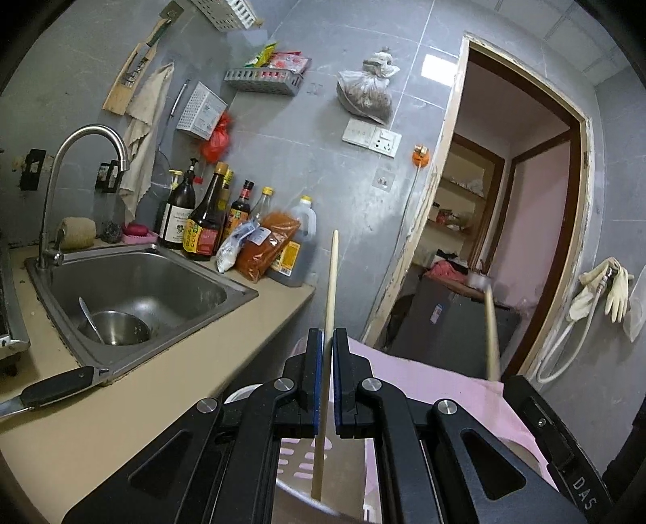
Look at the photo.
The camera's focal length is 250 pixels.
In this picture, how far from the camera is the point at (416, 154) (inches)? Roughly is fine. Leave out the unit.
26

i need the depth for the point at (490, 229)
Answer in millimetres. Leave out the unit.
1702

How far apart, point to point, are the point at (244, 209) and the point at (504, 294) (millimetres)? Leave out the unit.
1587

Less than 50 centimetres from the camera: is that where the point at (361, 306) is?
No

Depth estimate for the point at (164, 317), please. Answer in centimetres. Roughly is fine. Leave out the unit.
52

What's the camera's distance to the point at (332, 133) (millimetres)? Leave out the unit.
692

